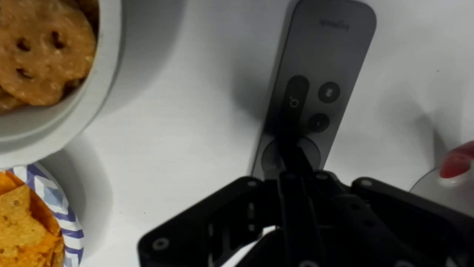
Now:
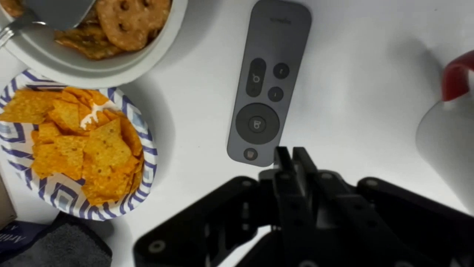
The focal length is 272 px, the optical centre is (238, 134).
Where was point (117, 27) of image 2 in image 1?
[15, 73]
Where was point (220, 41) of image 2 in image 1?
[174, 89]
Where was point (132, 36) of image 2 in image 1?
[38, 87]
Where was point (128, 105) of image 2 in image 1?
[36, 178]
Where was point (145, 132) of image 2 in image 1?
[64, 212]
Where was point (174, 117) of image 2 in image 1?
[111, 178]
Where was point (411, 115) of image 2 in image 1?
[399, 183]
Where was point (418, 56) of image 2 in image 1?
[413, 121]
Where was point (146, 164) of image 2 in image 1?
[67, 249]
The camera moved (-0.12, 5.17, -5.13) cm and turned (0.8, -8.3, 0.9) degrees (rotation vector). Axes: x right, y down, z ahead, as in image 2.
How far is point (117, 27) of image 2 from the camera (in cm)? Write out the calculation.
In image 1: (15, 73)
Lens distortion: small
With the camera's turn undone = (15, 73) rotated by (-0.8, 8.3, -0.9) degrees = (74, 86)
Parallax in y = 86 - 27 = 59 px
Pixels from centre = 86 - 134 = -48 px
Depth = (focal length · move down - pixels from centre · move ahead) / parallax = (272 · 5.17 - (-48) · (-5.13)) / 59 = (1406.24 - 246.24) / 59 = 1160 / 59 = 19.7 cm
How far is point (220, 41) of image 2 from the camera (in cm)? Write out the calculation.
In image 1: (174, 89)
Lens distortion: small
With the camera's turn undone = (174, 89) rotated by (-0.8, 8.3, -0.9) degrees = (214, 95)
Parallax in y = 95 - 41 = 54 px
Pixels from centre = 95 - 134 = -39 px
Depth = (focal length · move down - pixels from centre · move ahead) / parallax = (272 · 5.17 - (-39) · (-5.13)) / 54 = (1406.24 - 200.07) / 54 = 1206.17 / 54 = 22.3 cm
